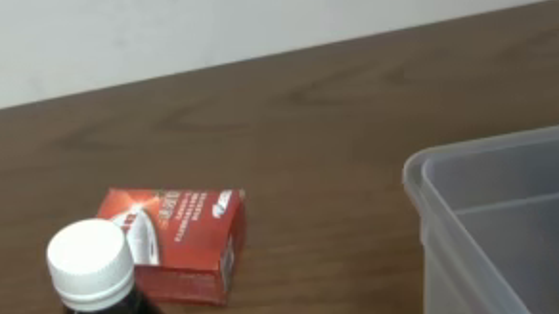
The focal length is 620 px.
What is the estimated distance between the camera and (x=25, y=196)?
1.442ft

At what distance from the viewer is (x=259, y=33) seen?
1.992 ft

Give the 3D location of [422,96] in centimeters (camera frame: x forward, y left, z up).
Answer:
(53.1, -11.1, 4.9)

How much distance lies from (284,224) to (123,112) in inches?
8.77

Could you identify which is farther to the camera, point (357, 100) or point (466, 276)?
point (357, 100)

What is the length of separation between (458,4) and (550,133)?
393mm

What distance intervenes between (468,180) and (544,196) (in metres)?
0.034

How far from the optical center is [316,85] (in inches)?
22.16

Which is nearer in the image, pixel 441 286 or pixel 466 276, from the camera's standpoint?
pixel 466 276

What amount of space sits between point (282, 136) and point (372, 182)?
9.0 cm

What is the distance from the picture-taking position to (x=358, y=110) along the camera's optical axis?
20.44 inches

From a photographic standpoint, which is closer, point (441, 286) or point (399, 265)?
point (441, 286)

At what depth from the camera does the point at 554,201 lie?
0.969 feet

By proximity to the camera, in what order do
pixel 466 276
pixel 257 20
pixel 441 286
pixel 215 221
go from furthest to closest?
pixel 257 20
pixel 215 221
pixel 441 286
pixel 466 276

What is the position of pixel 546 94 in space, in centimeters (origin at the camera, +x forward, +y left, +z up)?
(51.3, -19.7, 4.7)

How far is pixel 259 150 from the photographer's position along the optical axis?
476mm

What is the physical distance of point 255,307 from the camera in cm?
33.7

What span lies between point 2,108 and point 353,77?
0.331m

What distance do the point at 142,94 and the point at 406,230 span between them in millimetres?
294

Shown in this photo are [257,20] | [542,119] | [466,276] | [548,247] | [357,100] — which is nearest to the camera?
[466,276]

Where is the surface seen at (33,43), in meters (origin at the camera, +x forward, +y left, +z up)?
(0.546, 0.227, 0.106)

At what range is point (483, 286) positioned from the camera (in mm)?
217

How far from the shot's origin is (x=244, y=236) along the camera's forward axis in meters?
0.385
